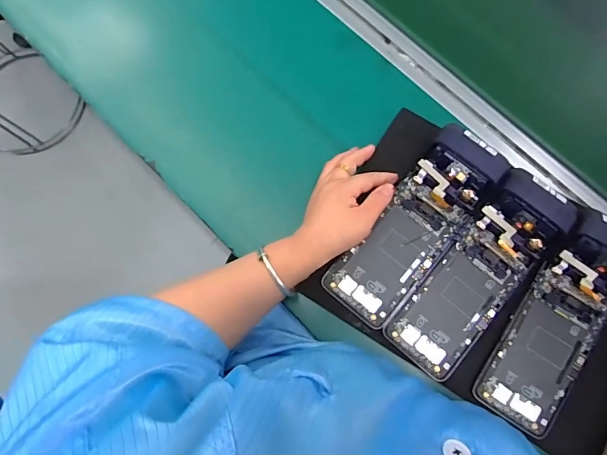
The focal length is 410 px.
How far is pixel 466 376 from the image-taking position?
1.331 ft

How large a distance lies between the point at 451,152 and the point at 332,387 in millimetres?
268

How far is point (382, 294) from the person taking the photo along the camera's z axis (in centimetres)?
42.6

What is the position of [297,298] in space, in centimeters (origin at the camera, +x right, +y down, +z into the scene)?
(-0.6, 7.8, 45.3)

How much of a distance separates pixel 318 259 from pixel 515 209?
0.680 ft

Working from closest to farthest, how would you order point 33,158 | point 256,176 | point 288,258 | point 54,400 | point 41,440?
1. point 41,440
2. point 54,400
3. point 288,258
4. point 256,176
5. point 33,158

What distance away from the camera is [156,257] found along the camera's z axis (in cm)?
120.5

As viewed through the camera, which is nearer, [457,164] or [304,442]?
[304,442]

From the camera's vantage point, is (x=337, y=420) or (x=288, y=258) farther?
(x=288, y=258)

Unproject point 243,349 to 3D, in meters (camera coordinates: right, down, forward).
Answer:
(-0.062, 0.127, 0.433)

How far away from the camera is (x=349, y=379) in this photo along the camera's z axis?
297mm

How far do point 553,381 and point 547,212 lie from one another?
0.167 metres

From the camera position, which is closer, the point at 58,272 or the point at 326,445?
the point at 326,445

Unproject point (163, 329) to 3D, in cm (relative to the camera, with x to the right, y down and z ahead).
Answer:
(-11.3, 8.2, 34.0)

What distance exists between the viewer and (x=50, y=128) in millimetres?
1356

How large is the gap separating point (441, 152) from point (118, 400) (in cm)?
35.8

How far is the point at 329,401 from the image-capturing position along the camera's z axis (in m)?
0.263

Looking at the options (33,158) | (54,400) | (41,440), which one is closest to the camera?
(41,440)

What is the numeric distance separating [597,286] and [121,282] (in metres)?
1.129

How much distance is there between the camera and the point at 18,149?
51.70 inches

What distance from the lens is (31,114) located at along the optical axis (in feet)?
4.319

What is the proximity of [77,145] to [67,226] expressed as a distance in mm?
225

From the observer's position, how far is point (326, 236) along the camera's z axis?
395 mm
